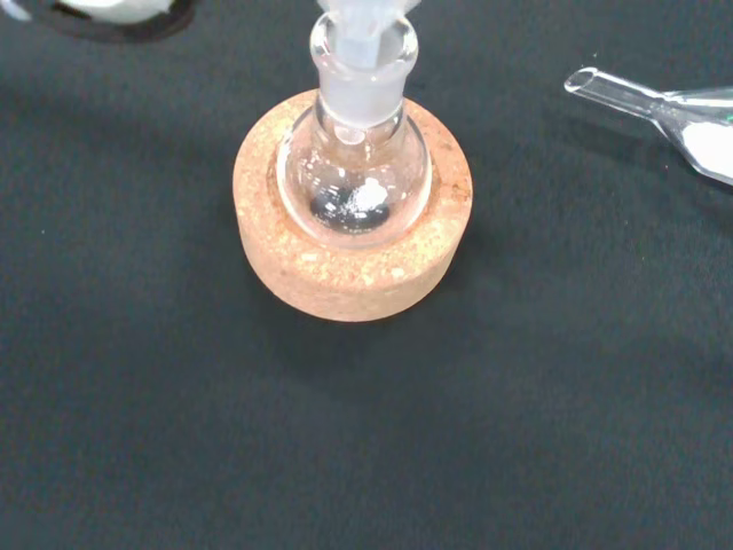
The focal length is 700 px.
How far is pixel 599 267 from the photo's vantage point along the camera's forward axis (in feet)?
0.848

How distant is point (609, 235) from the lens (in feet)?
0.869

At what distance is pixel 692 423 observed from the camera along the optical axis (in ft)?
0.774

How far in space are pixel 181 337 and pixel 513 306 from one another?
0.115 metres

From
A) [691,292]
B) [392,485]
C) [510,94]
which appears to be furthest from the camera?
[510,94]

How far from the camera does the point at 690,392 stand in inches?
9.47

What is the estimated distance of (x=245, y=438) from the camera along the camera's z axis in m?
0.220

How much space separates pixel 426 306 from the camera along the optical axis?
0.804ft

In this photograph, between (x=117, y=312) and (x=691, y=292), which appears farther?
(x=691, y=292)

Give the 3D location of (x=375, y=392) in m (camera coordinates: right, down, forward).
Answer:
(0.002, 0.038, 0.230)

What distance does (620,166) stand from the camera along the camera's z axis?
279mm

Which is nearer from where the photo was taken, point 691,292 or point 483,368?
point 483,368

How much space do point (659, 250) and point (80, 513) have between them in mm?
216

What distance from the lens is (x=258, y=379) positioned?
22.8 centimetres

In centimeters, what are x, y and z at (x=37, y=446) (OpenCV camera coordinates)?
(-10.0, 5.1, 21.3)

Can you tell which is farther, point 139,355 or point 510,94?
point 510,94

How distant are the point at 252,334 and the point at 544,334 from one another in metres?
0.101

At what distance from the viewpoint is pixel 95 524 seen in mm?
205

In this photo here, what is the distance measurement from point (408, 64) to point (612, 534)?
0.154m

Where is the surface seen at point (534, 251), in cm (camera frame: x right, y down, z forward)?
(6.1, -0.9, 25.9)

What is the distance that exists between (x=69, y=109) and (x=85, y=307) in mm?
83

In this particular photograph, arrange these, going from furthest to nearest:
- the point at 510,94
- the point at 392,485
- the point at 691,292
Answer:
the point at 510,94
the point at 691,292
the point at 392,485

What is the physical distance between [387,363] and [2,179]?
5.96 inches
